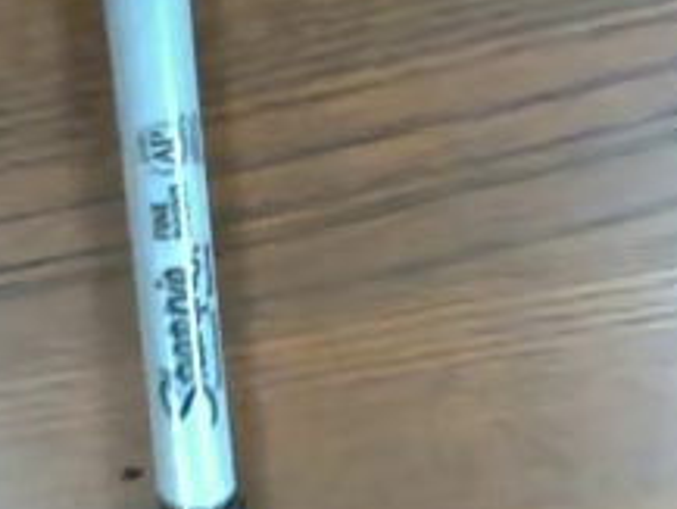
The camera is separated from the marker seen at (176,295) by 14.0 cm.
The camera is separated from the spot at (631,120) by 14.9 cm.
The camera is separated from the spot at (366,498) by 17.1 cm.
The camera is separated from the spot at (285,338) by 15.7 cm.
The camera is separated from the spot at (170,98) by 13.0 cm.
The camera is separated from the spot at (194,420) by 14.8 cm.
